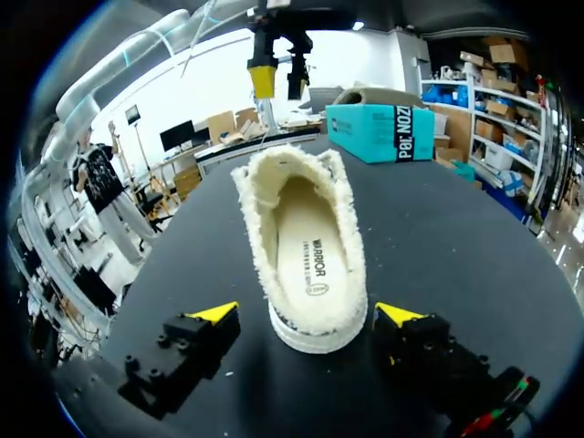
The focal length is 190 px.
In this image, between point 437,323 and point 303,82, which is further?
point 303,82

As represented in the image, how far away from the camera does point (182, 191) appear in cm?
259.0

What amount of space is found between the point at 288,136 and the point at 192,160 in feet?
8.347

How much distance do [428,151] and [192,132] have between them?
3.346 metres

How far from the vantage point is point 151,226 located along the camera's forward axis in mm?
1724

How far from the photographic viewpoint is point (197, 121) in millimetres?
2528

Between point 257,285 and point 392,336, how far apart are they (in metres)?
0.143

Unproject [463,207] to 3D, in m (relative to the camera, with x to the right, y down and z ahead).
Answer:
(0.265, -0.042, 0.236)

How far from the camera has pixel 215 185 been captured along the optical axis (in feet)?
1.517

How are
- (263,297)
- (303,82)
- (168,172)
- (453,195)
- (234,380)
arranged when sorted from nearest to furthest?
(234,380)
(263,297)
(303,82)
(453,195)
(168,172)

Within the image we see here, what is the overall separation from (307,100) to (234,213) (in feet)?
10.575

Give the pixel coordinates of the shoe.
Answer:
(315,306)

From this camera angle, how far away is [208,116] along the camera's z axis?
252.8 centimetres

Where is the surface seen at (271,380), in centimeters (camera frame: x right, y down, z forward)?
(-2.4, 10.7, 10.7)

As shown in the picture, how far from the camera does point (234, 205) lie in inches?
13.32

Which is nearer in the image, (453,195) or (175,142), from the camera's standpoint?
(453,195)

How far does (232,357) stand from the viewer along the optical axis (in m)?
0.123

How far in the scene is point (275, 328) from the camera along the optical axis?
0.135 meters
